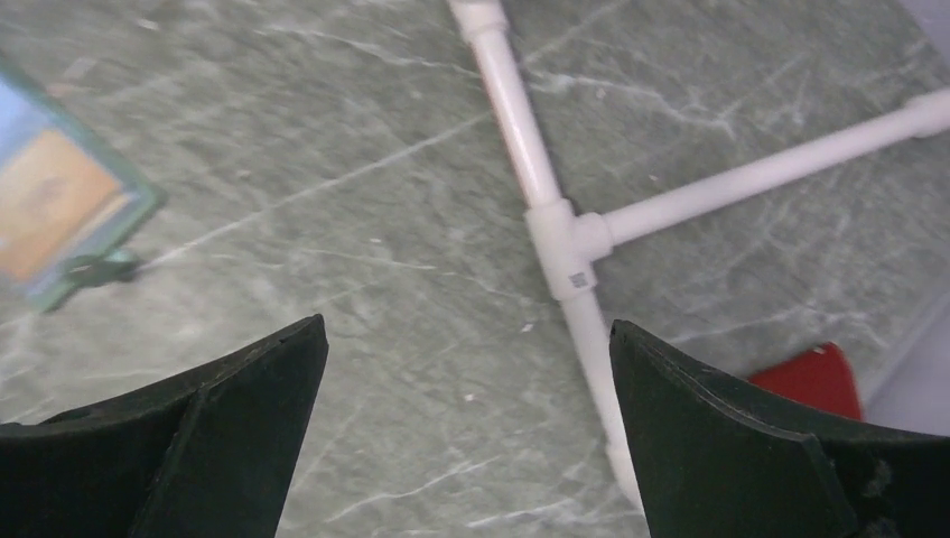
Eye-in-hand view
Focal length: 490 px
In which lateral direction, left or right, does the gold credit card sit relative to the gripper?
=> Left.
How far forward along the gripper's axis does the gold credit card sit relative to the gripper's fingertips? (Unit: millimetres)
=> Around 149 millimeters.
